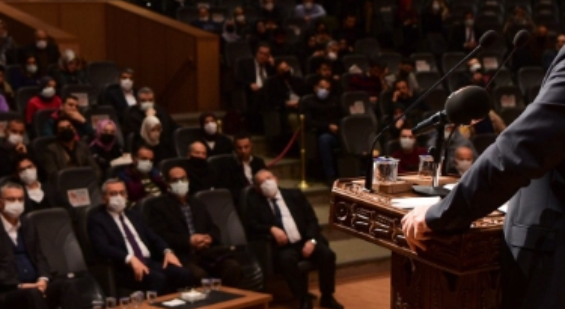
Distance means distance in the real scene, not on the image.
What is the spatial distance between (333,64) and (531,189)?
862cm

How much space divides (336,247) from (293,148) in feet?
5.43

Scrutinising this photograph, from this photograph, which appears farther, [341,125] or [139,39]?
[139,39]

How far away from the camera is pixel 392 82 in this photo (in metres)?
9.65

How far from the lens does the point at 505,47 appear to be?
1172cm

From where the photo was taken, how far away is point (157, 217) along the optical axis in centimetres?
652

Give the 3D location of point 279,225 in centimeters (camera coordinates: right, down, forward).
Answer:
(-2, 45, 685)

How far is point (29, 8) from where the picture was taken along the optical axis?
10759 mm

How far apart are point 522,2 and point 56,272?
356 inches

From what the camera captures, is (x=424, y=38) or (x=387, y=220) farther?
(x=424, y=38)

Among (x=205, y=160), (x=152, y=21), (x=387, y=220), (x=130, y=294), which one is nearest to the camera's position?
(x=387, y=220)

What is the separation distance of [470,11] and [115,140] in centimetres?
585

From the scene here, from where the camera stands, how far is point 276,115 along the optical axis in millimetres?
9193

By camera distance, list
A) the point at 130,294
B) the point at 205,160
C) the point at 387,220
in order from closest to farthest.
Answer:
the point at 387,220, the point at 130,294, the point at 205,160

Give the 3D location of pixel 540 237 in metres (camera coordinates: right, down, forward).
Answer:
(0.40, 0.13, 1.69)

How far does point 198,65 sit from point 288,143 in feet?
4.85

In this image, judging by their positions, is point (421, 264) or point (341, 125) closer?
point (421, 264)

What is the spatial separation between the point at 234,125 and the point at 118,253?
296 centimetres

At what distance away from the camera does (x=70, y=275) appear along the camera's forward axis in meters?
5.88

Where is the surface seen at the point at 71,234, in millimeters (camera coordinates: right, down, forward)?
(-1201, 455, 6052)

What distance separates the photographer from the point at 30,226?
19.2ft

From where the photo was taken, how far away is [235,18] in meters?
11.0

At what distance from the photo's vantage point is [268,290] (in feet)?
23.0
